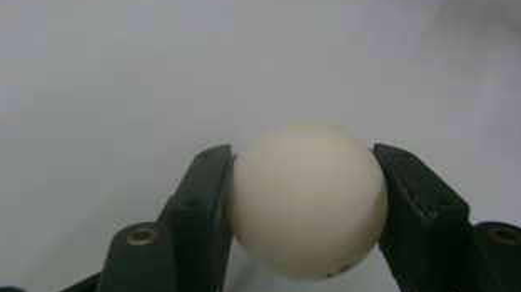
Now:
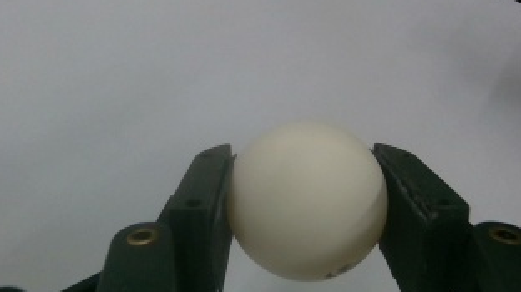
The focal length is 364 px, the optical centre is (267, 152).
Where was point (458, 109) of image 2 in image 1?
[392, 40]
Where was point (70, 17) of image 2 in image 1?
out of view
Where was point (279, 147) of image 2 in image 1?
moved
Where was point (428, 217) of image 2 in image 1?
on the gripper
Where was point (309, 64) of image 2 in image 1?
[192, 3]
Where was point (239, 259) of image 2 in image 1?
hidden
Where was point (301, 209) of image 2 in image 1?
moved
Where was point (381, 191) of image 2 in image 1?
on the gripper
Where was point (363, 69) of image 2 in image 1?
[266, 2]
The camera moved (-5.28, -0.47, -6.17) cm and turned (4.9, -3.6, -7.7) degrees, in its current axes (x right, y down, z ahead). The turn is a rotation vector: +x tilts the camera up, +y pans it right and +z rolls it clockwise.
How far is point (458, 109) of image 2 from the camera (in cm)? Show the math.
Same point in image 1: (392, 40)
Lens distortion: small
Without the rotation = (392, 40) rotated by (-4.9, 3.6, 7.7) degrees = (427, 90)
Disparity in x = 427 - 458 = -31 px
Pixels from centre = 427 - 267 = 160 px
Depth = (focal length * move right - pixels from centre * move ahead) / disparity = (364 * (-5.28) - 160 * (-6.17)) / (-31) = (-1921.92 - (-987.2)) / (-31) = -934.72 / (-31) = 30.2 cm
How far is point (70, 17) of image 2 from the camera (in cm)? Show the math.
Same point in image 1: out of view, so can't triangulate
Depth ~ 25.7 cm
